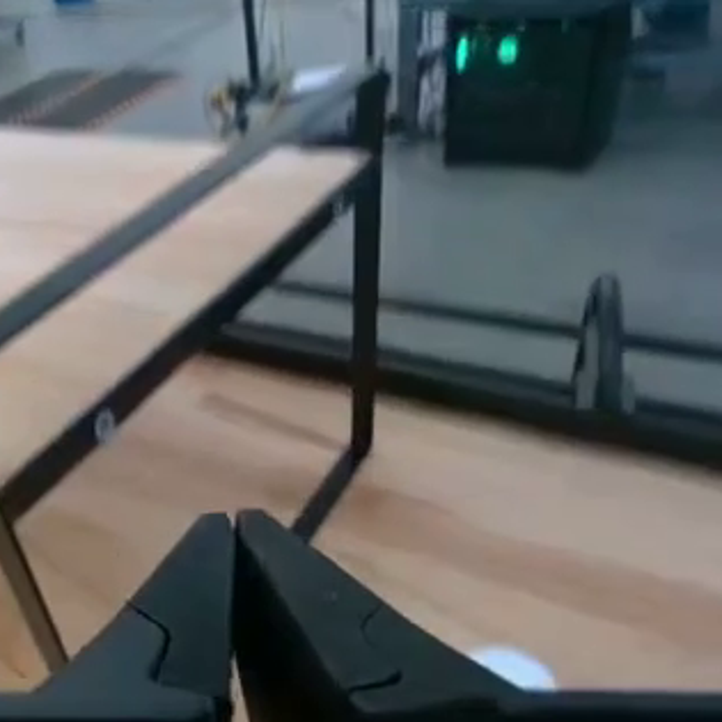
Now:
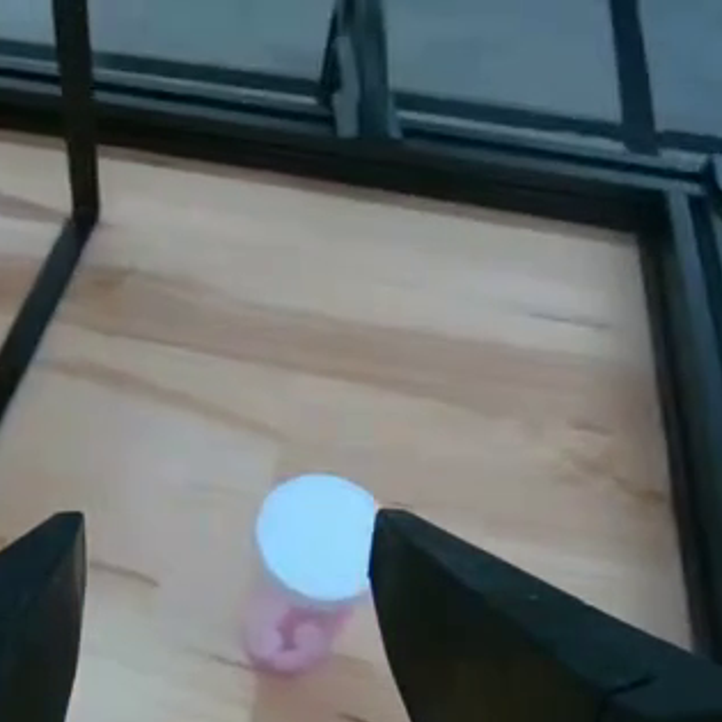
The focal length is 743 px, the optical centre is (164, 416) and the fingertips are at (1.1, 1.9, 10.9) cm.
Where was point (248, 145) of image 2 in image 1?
[497, 405]
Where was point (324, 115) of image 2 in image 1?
[565, 388]
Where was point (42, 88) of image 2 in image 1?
[336, 353]
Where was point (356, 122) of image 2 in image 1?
[594, 396]
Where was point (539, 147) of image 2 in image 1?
out of view
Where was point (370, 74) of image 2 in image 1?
[608, 360]
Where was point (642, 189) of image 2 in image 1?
out of view
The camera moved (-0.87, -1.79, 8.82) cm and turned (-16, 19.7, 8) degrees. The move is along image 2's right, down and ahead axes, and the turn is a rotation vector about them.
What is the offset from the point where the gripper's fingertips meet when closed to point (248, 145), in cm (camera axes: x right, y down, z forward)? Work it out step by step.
Same point in image 1: (497, 405)
Lens distortion: small
Without the rotation = (497, 405) rotated by (16, -19.7, -8) degrees = (211, 172)
Parallax in x = 211 - 248 = -37 px
Pixels from centre = 211 - 164 = 47 px
Depth = (focal length * move right - pixels from centre * move ahead) / parallax = (743 * (-0.87) - 47 * 8.82) / (-37) = (-646.41 - 414.54) / (-37) = -1060.95 / (-37) = 28.7 cm
Right of the camera = (x - centre x) * depth / focal length = (248 - 164) * 28.7 / 743 = 3.2 cm
Down from the camera = (y - centre y) * depth / focal length = (145 - 416) * 28.7 / 743 = -10.5 cm
Offset = (right, down, depth) - fingertips = (3.2, -10.5, 28.7) - (1.1, 1.9, 10.9) = (2.1, -12.4, 17.8) cm
Would the fingertips close on that exact spot? no
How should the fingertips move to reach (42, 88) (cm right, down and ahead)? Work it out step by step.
Same point in image 1: (336, 353)
Lens distortion: small
Without the rotation = (336, 353) rotated by (16, -19.7, -8) degrees = (53, 128)
Parallax in y = 128 - 88 = 40 px
Pixels from centre = 128 - 416 = -288 px
Depth = (focal length * move down - pixels from centre * move ahead) / parallax = (743 * (-1.79) - (-288) * 8.82) / 40 = (-1329.97 - (-2540.16)) / 40 = 1210.19 / 40 = 30.3 cm
Right of the camera = (x - centre x) * depth / focal length = (42 - 164) * 30.3 / 743 = -5.0 cm
Down from the camera = (y - centre y) * depth / focal length = (88 - 416) * 30.3 / 743 = -13.4 cm
Offset = (right, down, depth) - fingertips = (-5.0, -13.4, 30.3) - (1.1, 1.9, 10.9) = (-6.1, -15.3, 19.4) cm
Would the fingertips close on that exact spot? no
